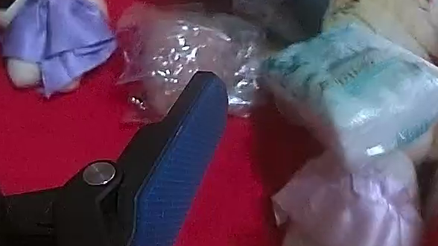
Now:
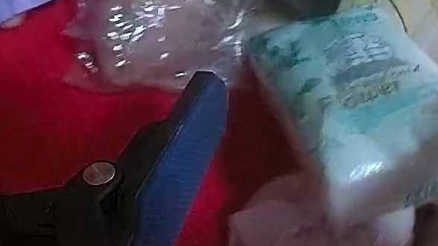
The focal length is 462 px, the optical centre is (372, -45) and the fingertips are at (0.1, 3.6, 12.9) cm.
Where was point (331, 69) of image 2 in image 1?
[325, 65]
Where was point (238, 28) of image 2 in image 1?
[251, 57]
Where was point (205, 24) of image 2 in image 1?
[225, 57]
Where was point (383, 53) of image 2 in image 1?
[361, 46]
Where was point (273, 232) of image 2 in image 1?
[306, 198]
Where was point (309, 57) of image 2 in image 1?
[307, 61]
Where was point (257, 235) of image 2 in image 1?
[294, 204]
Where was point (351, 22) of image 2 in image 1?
[334, 35]
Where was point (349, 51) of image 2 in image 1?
[336, 51]
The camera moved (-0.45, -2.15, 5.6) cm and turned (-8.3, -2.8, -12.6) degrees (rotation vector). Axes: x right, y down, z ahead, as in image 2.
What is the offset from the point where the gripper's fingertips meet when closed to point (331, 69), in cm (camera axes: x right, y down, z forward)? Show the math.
Same point in image 1: (325, 65)
Lens distortion: small
Without the rotation = (325, 65) rotated by (8.3, 2.8, 12.6) degrees = (333, -14)
Disparity in y = -14 - 69 = -83 px
Pixels from centre = -14 - (-45) = 31 px
Depth = (focal length * move down - pixels from centre * move ahead) / disparity = (462 * (-2.15) - 31 * 5.6) / (-83) = (-993.3 - 173.6) / (-83) = -1166.9 / (-83) = 14.1 cm
Right of the camera = (x - centre x) * depth / focal length = (331 - 372) * 14.1 / 462 = -1.3 cm
Down from the camera = (y - centre y) * depth / focal length = (69 - (-45)) * 14.1 / 462 = 3.5 cm
From the fingertips = (right, down, depth) - fingertips = (-1.3, 3.5, 14.1) - (0.1, 3.6, 12.9) = (-1.4, -0.1, 1.2) cm
Between the fingers? maybe
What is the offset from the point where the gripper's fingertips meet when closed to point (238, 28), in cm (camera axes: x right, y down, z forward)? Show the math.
Same point in image 1: (251, 57)
Lens distortion: small
Without the rotation = (251, 57) rotated by (8.3, 2.8, 12.6) degrees = (265, -37)
Disparity in y = -37 - 28 = -65 px
Pixels from centre = -37 - (-45) = 8 px
Depth = (focal length * move down - pixels from centre * move ahead) / disparity = (462 * (-2.15) - 8 * 5.6) / (-65) = (-993.3 - 44.8) / (-65) = -1038.1 / (-65) = 16.0 cm
Right of the camera ≈ -4.8 cm
Down from the camera ≈ 2.6 cm
From the fingertips = (right, down, depth) - fingertips = (-4.8, 2.6, 16.0) - (0.1, 3.6, 12.9) = (-4.9, -1.0, 3.1) cm
Between the fingers? no
